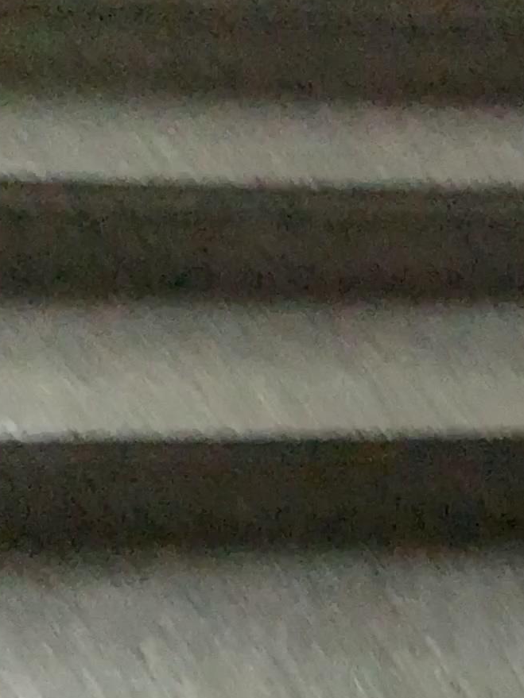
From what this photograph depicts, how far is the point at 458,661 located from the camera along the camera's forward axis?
1.21 m

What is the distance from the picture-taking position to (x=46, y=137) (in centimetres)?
153

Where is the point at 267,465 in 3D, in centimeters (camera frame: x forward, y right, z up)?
(135, 1, -12)

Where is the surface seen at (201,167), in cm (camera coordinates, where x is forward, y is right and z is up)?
(152, -7, 22)

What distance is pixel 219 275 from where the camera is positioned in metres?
1.53

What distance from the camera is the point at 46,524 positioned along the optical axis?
1.34 m

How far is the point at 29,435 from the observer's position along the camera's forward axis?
1316 mm

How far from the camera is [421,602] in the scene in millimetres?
1290

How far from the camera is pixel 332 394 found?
1.37 m

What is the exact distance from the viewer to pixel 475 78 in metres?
1.69

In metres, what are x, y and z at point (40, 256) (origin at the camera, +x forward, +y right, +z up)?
(1.50, -0.26, 0.11)

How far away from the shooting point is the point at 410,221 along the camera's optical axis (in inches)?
60.4
